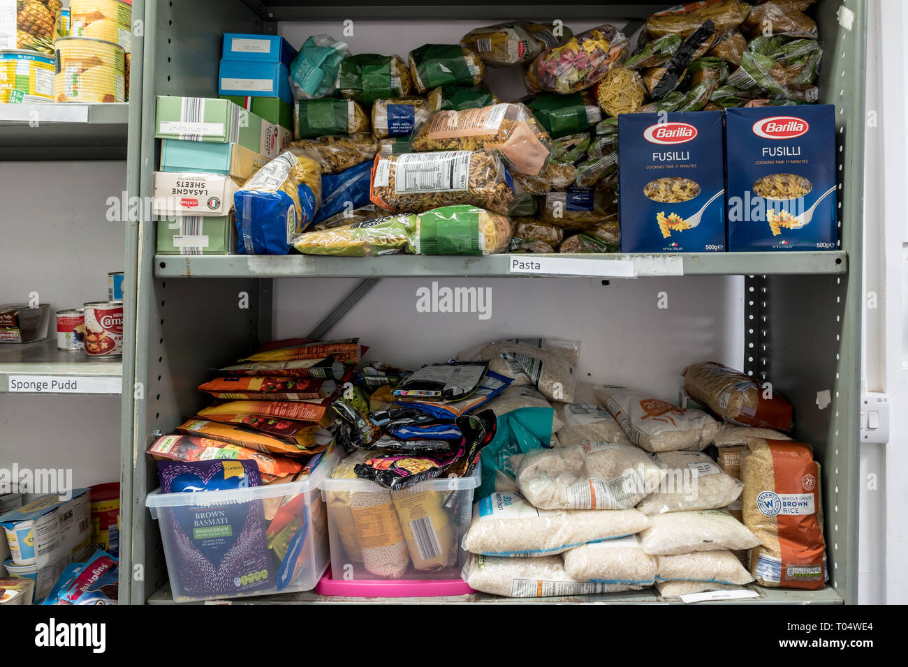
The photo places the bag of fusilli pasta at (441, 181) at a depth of 97 centimeters.
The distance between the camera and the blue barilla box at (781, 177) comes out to 98 centimeters.
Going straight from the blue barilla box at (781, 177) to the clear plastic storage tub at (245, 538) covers 86 centimeters.
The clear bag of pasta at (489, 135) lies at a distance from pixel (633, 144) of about 20 centimeters.
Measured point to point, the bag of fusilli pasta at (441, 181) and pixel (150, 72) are 42 centimeters apart.
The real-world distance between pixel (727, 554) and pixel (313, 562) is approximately 56 centimeters.
